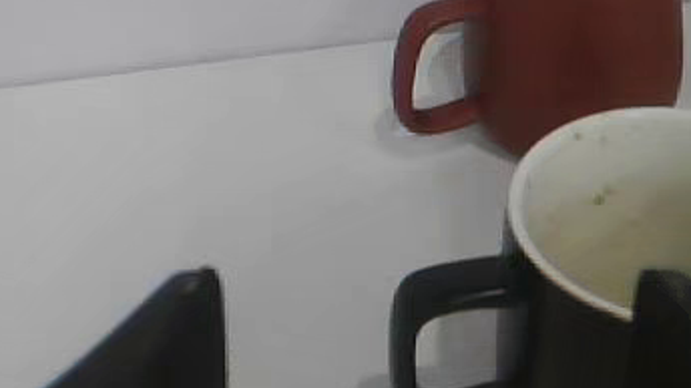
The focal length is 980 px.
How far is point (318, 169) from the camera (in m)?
0.403
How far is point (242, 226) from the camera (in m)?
0.376
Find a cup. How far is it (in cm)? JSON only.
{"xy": [567, 9], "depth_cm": 35.7}
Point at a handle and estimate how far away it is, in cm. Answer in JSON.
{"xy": [473, 284], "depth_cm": 24.6}
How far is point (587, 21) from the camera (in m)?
0.358
